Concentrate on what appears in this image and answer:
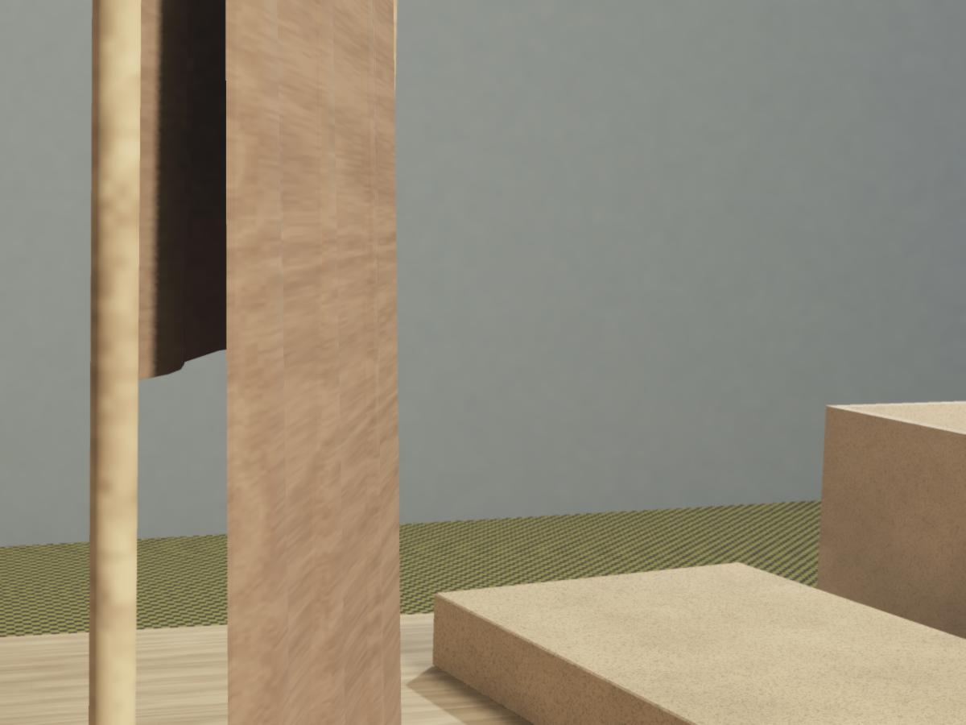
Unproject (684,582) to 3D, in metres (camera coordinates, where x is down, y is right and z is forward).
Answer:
(0.112, 0.102, 0.799)

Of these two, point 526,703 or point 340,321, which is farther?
point 526,703

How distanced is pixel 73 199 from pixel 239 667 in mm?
3654

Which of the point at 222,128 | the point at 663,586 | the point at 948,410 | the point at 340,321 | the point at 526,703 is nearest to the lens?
the point at 222,128

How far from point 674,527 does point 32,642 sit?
3.541 m

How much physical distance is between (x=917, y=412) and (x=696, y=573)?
0.538 ft

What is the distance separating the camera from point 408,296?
4.116m

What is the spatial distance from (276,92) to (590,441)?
413.6 cm

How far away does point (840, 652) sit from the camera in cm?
67.8

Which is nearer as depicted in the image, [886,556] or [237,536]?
[237,536]

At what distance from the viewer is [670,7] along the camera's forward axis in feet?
14.234

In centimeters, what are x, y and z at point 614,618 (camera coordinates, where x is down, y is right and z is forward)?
(11.8, 6.1, 72.5)

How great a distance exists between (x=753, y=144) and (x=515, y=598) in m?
3.876

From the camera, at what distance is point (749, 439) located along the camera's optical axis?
4582 mm

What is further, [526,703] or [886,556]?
[886,556]

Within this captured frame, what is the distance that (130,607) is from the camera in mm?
208

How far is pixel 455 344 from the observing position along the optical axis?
418.3 centimetres

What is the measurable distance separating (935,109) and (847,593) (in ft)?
13.613

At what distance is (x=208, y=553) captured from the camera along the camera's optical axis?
376.3cm

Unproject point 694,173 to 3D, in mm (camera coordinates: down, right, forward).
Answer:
(-529, 592, 4421)

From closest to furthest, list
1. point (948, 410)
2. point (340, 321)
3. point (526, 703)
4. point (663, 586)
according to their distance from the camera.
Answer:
point (340, 321) < point (526, 703) < point (663, 586) < point (948, 410)

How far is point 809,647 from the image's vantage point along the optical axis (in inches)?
26.99

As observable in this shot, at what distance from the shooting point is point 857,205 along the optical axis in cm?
465.2
